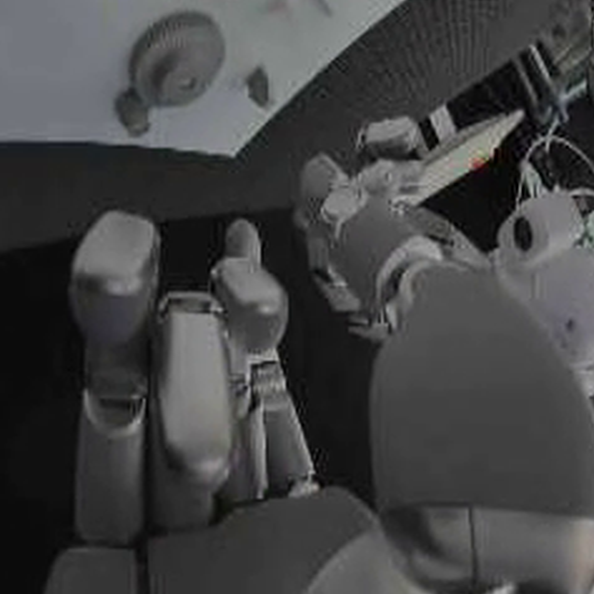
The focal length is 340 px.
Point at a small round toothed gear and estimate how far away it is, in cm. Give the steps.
Position in the image: (176, 61)
Edge pixels: (177, 13), (177, 104)
Apparent span = 104 - 13 = 91 px
Actual span ~ 4.5 cm
Depth = focal length * actual span / apparent span = 340 * 4.5 / 91 = 16.8 cm
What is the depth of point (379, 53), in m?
0.324
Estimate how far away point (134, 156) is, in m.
0.250
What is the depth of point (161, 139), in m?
0.251
